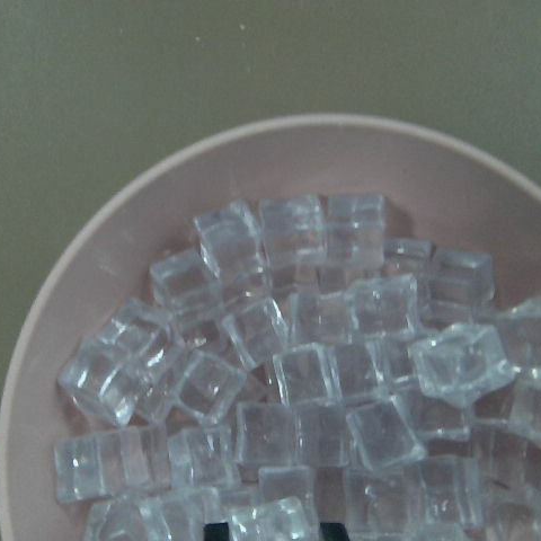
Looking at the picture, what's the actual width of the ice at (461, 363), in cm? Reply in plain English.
The physical width of the ice at (461, 363) comes out to 3.0 centimetres.

